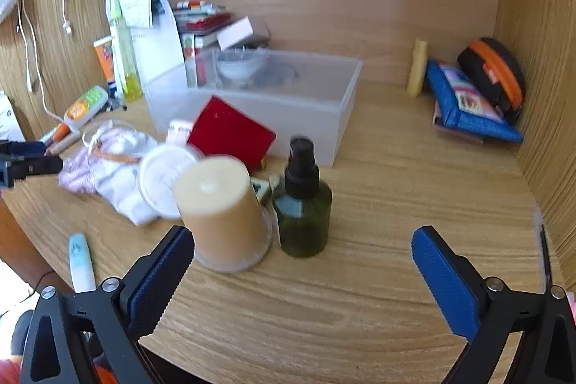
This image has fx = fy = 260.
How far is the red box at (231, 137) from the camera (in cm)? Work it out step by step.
True span ≈ 7.9 cm
Opposite edges: (197, 117), (264, 157)
Span in pixels = √((264 - 197)² + (157 - 117)²) = 78 px
Depth = focal length · true span / span in pixels = 260 · 7.9 / 78 = 26.3 cm
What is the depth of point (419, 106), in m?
0.399
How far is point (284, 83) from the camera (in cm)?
40.2
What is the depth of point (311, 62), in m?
0.366
